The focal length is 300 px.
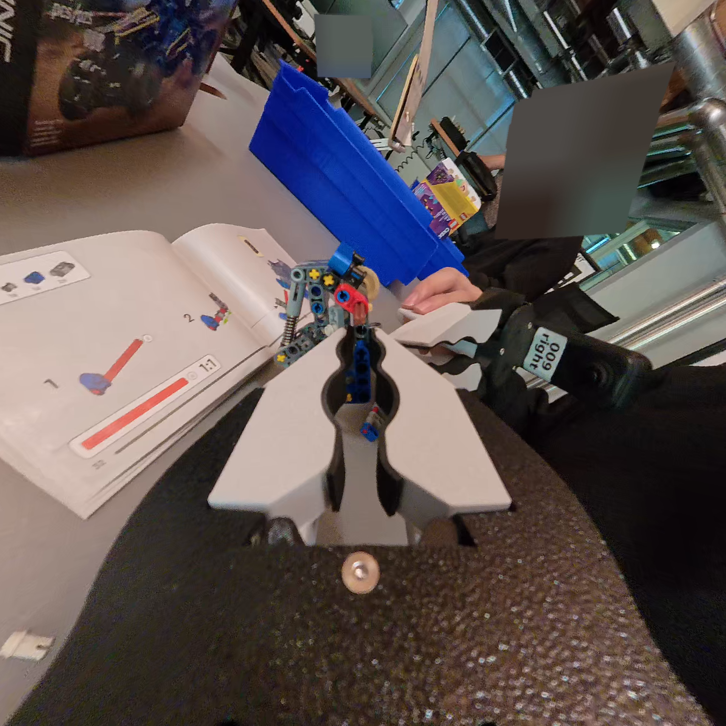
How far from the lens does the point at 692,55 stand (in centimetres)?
231.4

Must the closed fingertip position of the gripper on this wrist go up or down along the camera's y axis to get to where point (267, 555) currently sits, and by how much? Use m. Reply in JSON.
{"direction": "down", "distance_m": 0.047}

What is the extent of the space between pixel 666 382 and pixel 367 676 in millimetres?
405

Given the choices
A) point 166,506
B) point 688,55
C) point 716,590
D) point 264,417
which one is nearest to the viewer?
point 166,506

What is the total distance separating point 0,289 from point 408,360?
0.17 m

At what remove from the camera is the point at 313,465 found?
0.237ft

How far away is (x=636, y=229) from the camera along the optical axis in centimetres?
416.8

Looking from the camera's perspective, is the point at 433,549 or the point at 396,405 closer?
the point at 433,549

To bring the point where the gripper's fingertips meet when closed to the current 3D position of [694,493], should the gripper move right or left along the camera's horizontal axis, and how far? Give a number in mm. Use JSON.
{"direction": "right", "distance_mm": 241}

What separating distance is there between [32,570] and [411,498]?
4.93 inches

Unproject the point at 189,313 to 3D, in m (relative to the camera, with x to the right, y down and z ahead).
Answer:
(-0.099, -0.028, 0.173)

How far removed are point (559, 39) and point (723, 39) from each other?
7.733 feet

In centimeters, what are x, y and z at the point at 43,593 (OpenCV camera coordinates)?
(-10.1, 7.3, 9.6)

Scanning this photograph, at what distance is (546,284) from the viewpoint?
3.398 ft

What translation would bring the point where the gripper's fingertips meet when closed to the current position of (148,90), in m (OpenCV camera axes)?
(-0.157, -0.185, 0.071)

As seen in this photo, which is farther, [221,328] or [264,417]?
[221,328]

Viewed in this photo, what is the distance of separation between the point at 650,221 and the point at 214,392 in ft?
18.04

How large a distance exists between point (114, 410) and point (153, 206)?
0.559 feet

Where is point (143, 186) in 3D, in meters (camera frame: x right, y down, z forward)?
(-0.164, -0.132, 0.228)

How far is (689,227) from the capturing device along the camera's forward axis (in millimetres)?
3199

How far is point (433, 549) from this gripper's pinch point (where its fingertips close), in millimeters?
110

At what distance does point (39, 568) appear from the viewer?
98mm

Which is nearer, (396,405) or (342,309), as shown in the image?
(396,405)

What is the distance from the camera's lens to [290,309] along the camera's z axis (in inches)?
6.33

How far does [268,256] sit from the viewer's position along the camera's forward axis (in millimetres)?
273

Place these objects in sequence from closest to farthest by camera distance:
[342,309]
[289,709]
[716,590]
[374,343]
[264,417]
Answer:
[289,709], [264,417], [374,343], [342,309], [716,590]

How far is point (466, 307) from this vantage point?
0.20 m
